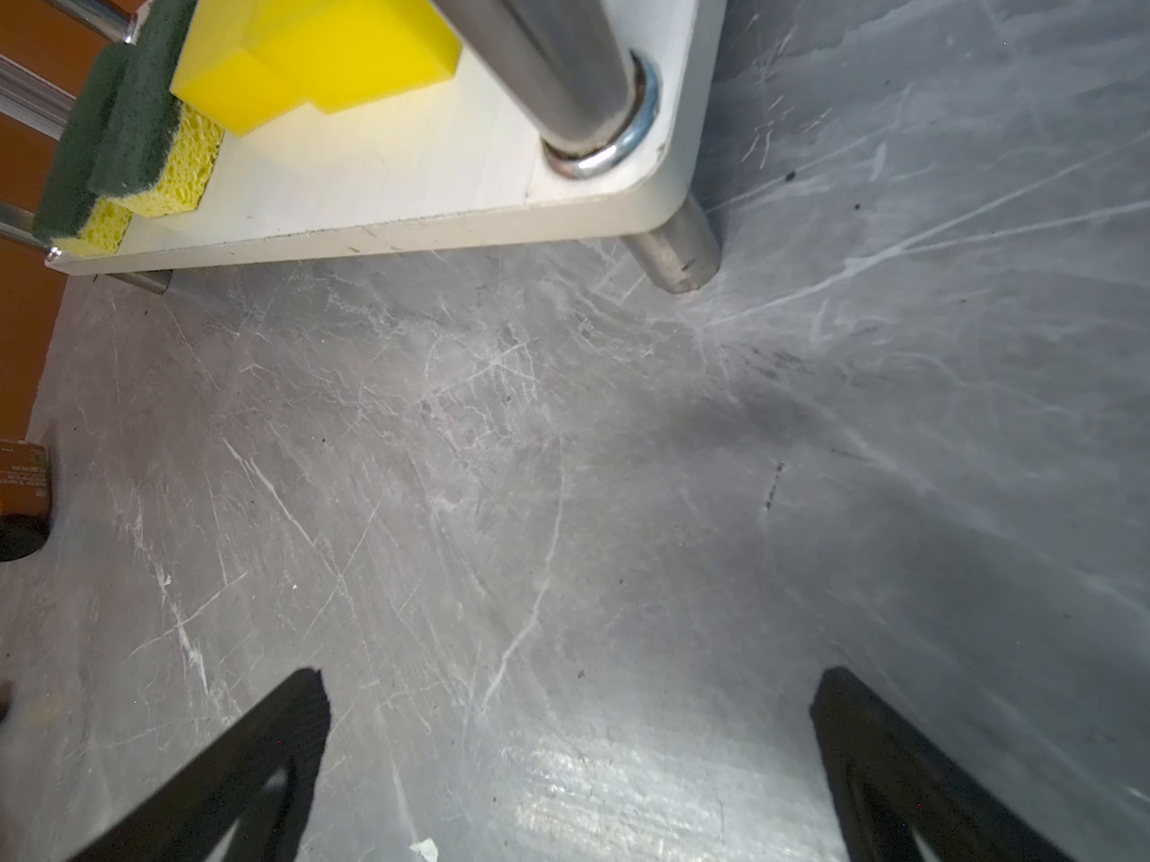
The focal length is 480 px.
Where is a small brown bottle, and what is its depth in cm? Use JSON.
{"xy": [8, 485], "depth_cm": 42.6}
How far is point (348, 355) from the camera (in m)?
0.255
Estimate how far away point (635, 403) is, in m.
0.166
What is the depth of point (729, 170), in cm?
16.6
